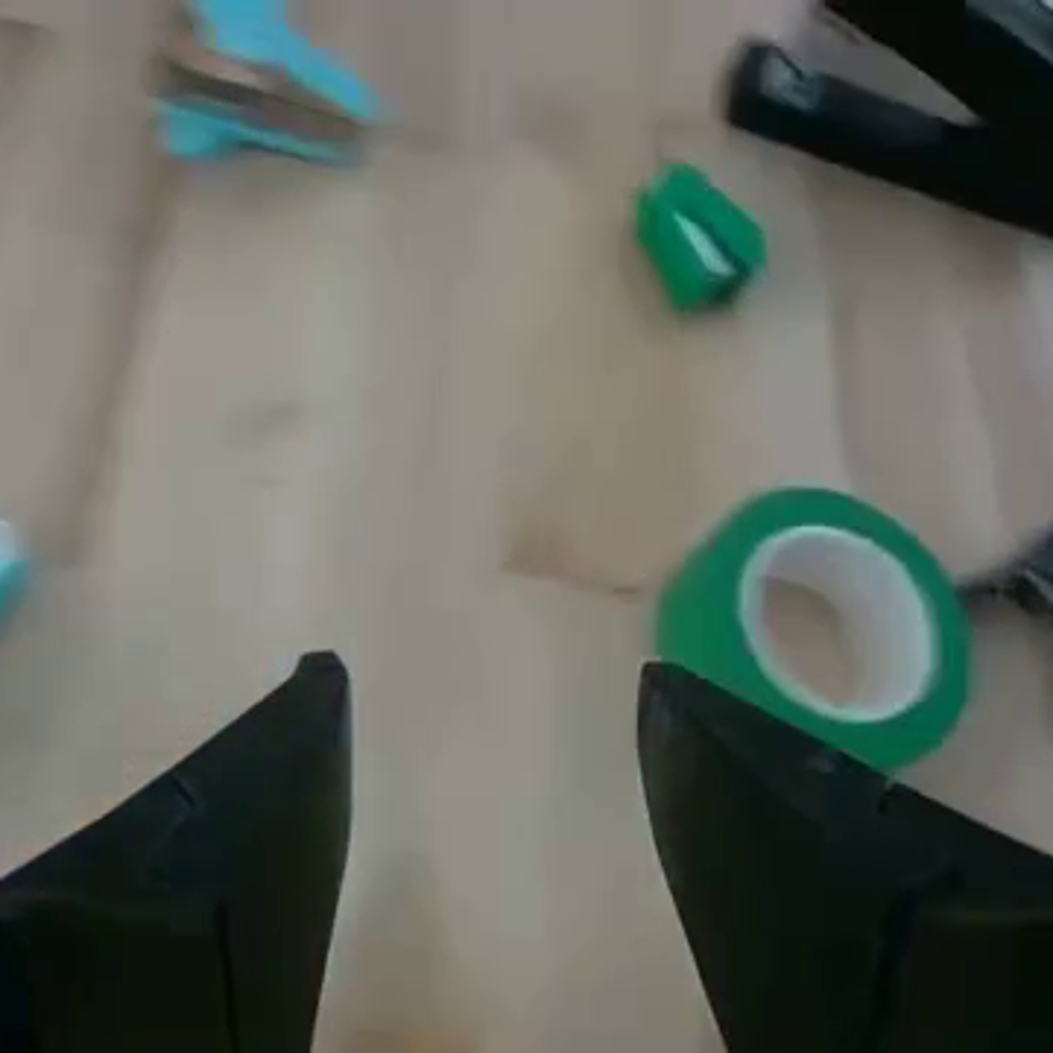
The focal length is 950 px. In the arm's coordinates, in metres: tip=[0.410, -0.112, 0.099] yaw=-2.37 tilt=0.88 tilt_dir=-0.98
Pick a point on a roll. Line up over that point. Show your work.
Roll: at (820, 621)
Going straight down, the gripper lands at: (350, 878)
Gap right in the image ≈ 0.126 m
Gap up in the image ≈ 0.070 m
Image right, in the arm's axes = (cos(yaw), sin(yaw)) = (cos(-2.37), sin(-2.37)) = (-0.717, -0.697)
Image up, in the arm's axes = (-sin(yaw), cos(yaw)) = (0.697, -0.717)
Move = gap right × image right + gap up × image up = 0.126 × (-0.717, -0.697) + 0.070 × (0.697, -0.717) = (-0.042, -0.138) m
New position = tip + move = (0.410, -0.112) + (-0.042, -0.138) = (0.368, -0.250) m
Length of the move = √((-0.042)² + (-0.138)²) = 0.144 m
Lined up already (within 0.02 m)? 0.144 ≥ 0.02, so no
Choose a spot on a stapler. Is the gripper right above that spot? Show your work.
Stapler: at (922, 127)
Going straight down, the gripper lands at: (350, 878)
Gap right in the image ≈ 0.171 m
Gap up in the image ≈ 0.229 m
Image right, in the arm's axes = (cos(yaw), sin(yaw)) = (cos(-2.37), sin(-2.37)) = (-0.717, -0.697)
Image up, in the arm's axes = (-sin(yaw), cos(yaw)) = (0.697, -0.717)
Move = gap right × image right + gap up × image up = 0.171 × (-0.717, -0.697) + 0.229 × (0.697, -0.717) = (0.037, -0.283) m
New position = tip + move = (0.410, -0.112) + (0.037, -0.283) = (0.447, -0.395) m
Length of the move = √(0.037² + (-0.283)²) = 0.285 m
Lined up (within 0.02 m)? 0.285 ≥ 0.02, so no
